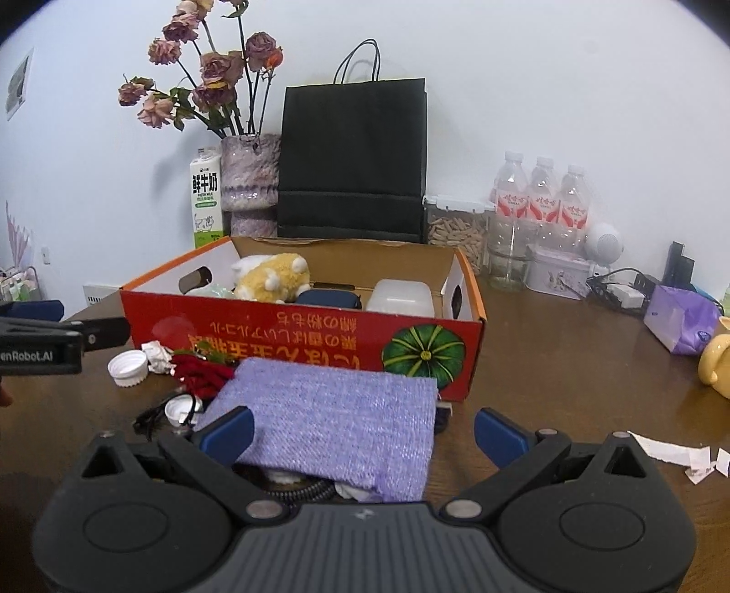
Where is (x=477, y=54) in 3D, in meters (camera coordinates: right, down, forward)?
(0.213, -0.520, 0.458)

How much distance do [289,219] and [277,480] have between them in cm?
50.0

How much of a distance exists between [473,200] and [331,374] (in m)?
0.522

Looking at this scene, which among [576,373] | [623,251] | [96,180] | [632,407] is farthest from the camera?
[96,180]

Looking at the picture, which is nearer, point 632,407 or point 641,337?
point 632,407

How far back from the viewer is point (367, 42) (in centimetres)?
49.1

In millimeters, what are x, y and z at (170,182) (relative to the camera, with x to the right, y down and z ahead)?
(-515, -387, 731)

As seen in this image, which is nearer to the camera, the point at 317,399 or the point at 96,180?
the point at 317,399

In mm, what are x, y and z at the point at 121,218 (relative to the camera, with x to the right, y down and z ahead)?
(-762, -346, 819)

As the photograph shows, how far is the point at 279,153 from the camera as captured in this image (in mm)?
571

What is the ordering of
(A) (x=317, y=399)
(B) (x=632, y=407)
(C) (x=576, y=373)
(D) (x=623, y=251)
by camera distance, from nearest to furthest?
(A) (x=317, y=399), (B) (x=632, y=407), (C) (x=576, y=373), (D) (x=623, y=251)

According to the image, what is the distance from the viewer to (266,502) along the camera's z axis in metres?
0.057

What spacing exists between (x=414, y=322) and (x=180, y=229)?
0.806m

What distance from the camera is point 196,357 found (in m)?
0.226

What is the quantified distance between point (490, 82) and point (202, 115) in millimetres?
573

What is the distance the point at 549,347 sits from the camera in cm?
34.0

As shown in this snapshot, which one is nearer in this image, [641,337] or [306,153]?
[641,337]

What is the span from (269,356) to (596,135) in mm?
686

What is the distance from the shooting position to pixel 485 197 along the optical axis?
0.587 metres

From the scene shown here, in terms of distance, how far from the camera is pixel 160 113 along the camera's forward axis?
1.444 ft

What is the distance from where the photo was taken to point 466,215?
0.511m

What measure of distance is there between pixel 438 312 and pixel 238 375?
0.847 feet

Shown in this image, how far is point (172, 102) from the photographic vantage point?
449mm
